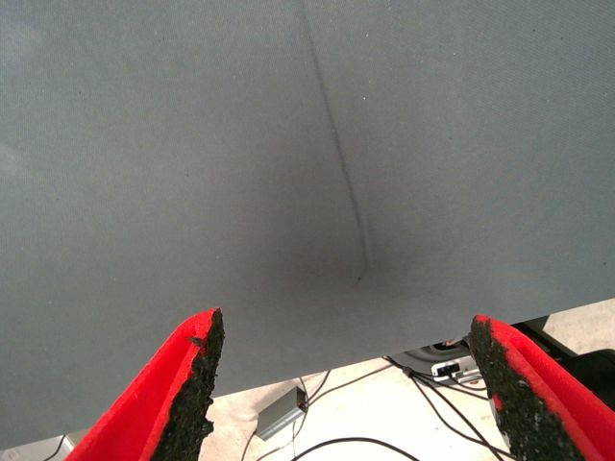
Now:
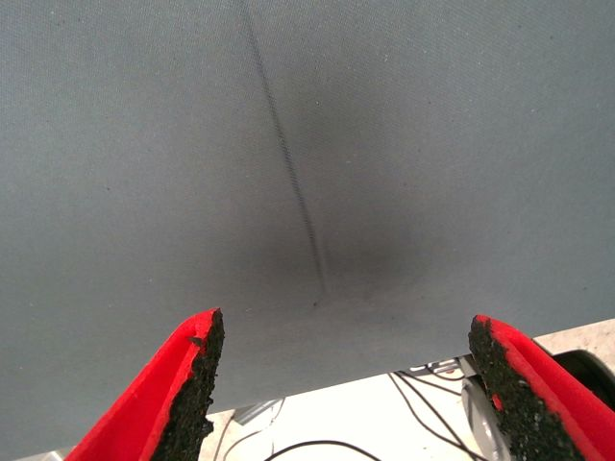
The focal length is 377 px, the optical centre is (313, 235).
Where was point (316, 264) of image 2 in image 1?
[361, 241]
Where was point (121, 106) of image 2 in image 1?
[203, 104]
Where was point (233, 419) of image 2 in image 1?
[255, 434]
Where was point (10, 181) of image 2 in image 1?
[108, 170]
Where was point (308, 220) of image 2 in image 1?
[355, 201]
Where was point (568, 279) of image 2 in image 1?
[588, 255]
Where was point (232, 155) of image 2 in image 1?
[292, 144]
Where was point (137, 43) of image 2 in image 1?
[220, 53]
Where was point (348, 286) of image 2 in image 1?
[389, 261]
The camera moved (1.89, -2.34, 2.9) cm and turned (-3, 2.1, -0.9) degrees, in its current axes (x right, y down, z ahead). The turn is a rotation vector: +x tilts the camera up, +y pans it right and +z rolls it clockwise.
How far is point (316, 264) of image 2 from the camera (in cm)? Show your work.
Match in image 1: (361, 241)
Lens distortion: small
With the camera's turn undone = (361, 241) rotated by (3, -2.1, 0.9) degrees = (347, 222)
Disparity in y = 222 - 264 = -42 px
Pixels from centre = 222 - 235 = -13 px
Depth = (focal length * move down - pixels from centre * move ahead) / disparity = (377 * (-2.34) - (-13) * 2.9) / (-42) = (-882.18 - (-37.7)) / (-42) = -844.48 / (-42) = 20.1 cm
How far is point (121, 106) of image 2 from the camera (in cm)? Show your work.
Match in image 1: (203, 104)
Lens distortion: small
With the camera's turn undone = (203, 104) rotated by (3, -2.1, 0.9) degrees = (188, 78)
Disparity in x = 188 - 121 = 67 px
Pixels from centre = 188 - 313 = -125 px
Depth = (focal length * move right - pixels from centre * move ahead) / disparity = (377 * 1.89 - (-125) * 2.9) / 67 = (712.53 - (-362.5)) / 67 = 1075.03 / 67 = 16.0 cm
